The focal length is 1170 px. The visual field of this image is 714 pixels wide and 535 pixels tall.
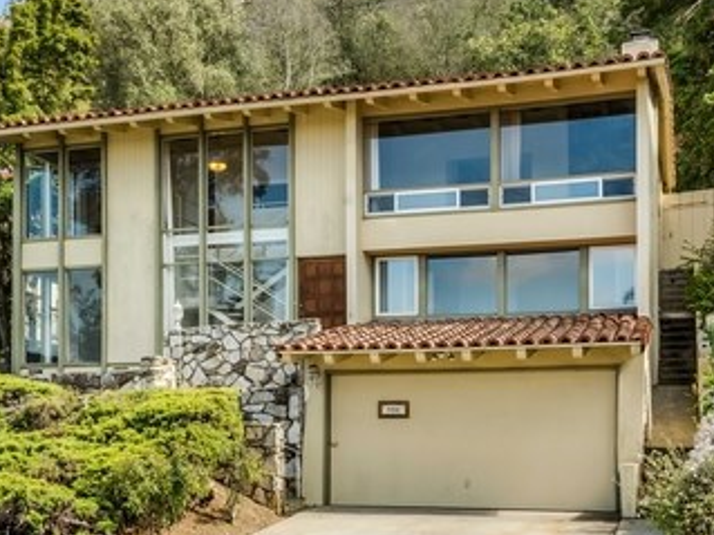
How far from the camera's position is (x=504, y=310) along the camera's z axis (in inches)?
802

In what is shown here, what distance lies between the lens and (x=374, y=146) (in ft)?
70.1

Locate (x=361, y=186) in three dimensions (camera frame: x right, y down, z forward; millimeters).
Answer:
(78, -1451, 21165)

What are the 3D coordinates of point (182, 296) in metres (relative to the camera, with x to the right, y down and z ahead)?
(-3.33, 0.56, 22.36)

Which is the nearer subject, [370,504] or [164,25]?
[370,504]

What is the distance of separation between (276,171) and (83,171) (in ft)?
13.8

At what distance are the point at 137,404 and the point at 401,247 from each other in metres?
6.21

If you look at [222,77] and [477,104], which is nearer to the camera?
[477,104]

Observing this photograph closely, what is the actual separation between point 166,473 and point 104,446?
129 cm

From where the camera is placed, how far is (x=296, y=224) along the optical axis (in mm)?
21577

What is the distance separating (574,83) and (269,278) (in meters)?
6.50

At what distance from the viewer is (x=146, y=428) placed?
51.6 ft

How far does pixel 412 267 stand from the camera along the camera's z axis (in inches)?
830

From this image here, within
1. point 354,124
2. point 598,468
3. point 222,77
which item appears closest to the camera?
point 598,468

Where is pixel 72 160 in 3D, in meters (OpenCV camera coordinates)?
(-5.70, -2.16, 23.46)

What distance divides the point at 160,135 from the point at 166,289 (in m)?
3.01

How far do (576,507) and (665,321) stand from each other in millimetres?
6264

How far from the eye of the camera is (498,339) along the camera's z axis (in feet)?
57.2

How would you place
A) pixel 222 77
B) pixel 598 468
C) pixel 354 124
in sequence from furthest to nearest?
pixel 222 77 > pixel 354 124 > pixel 598 468

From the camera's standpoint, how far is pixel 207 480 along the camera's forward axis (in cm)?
1564

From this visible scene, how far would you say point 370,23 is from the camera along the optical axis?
4219 cm

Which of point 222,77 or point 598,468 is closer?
point 598,468

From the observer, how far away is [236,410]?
1731 cm
